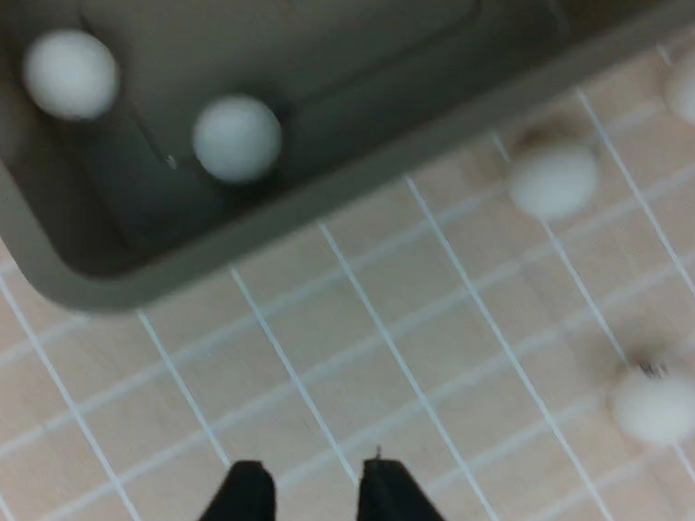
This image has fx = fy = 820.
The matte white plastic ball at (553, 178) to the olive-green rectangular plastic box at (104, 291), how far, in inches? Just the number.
8.0
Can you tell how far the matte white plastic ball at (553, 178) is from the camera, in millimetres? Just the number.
369
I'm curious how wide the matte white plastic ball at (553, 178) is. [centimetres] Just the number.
4.1
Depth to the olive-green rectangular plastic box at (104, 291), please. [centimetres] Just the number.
29.3
